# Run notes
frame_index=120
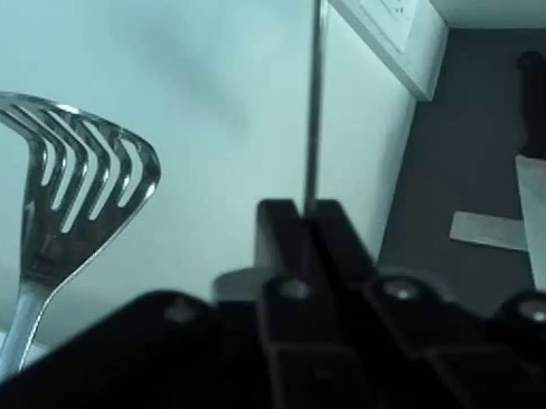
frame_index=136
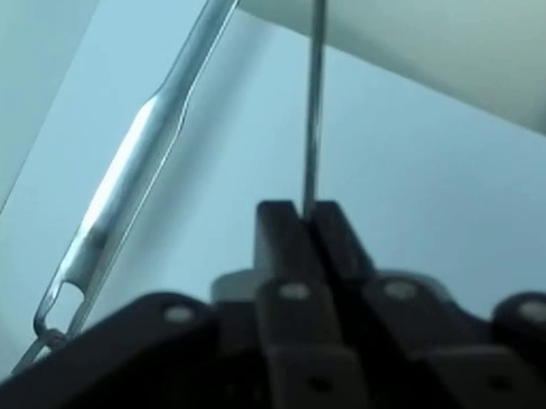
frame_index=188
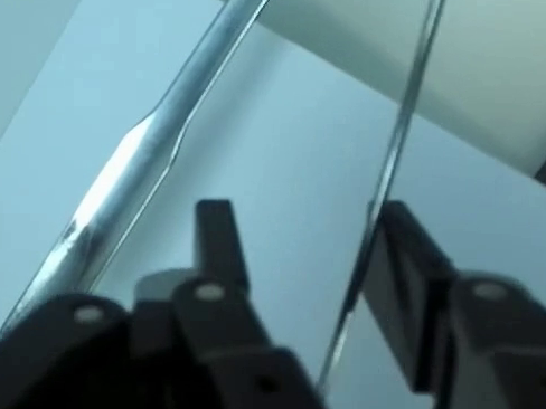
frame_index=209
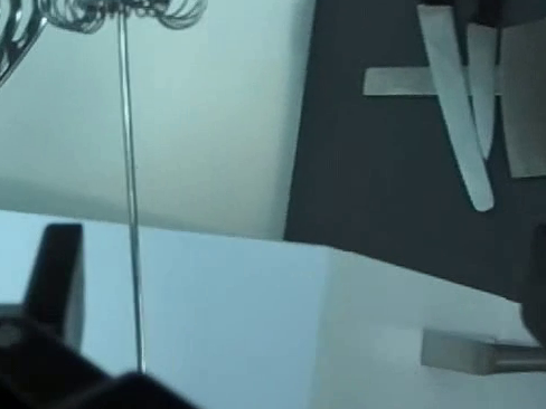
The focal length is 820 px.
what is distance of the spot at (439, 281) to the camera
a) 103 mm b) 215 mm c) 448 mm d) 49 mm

c)

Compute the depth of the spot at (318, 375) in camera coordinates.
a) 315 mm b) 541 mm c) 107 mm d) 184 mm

a)

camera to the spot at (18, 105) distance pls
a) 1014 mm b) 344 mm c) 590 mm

c)

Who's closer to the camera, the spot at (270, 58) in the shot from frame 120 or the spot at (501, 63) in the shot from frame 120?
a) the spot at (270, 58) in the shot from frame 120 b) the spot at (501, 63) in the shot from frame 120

a)

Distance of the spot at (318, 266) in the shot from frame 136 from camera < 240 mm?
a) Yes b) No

a)

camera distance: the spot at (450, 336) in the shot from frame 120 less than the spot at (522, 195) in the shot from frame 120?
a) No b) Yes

b)

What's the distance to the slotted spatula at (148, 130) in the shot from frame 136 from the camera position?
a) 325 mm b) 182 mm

a)

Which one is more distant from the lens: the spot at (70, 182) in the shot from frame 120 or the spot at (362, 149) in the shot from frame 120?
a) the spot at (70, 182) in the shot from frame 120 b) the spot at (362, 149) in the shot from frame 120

b)

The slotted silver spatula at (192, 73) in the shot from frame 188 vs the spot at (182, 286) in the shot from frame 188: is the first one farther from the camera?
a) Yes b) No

a)

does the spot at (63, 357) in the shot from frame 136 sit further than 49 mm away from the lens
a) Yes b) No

a)

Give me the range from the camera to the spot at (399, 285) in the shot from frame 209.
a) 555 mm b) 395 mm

b)

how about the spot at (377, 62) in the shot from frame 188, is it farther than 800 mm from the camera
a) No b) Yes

a)

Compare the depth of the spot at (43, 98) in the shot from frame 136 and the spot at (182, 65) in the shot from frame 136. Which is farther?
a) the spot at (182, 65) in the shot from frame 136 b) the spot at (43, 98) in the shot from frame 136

b)

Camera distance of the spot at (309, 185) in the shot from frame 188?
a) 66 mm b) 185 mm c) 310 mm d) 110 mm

c)

